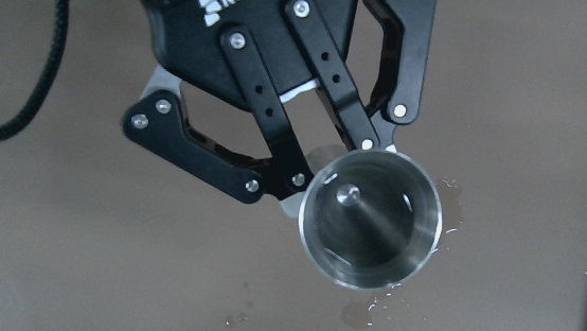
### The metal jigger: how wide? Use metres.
0.049

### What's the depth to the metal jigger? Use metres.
0.186

